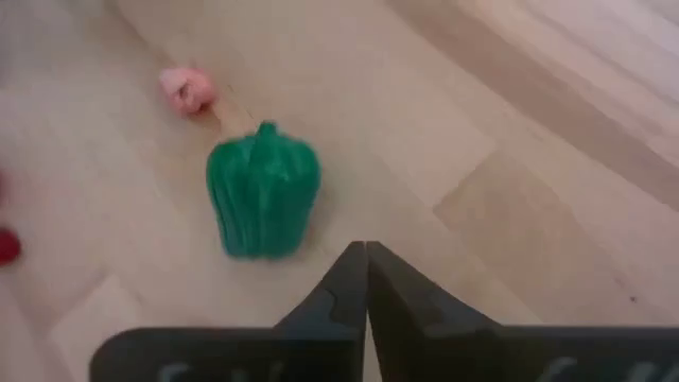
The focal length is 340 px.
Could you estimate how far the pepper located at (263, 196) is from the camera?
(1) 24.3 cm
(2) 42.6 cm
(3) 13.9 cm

3

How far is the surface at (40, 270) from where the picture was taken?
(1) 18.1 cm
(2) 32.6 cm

1

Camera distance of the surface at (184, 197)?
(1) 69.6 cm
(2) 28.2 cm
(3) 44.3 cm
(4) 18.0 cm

4

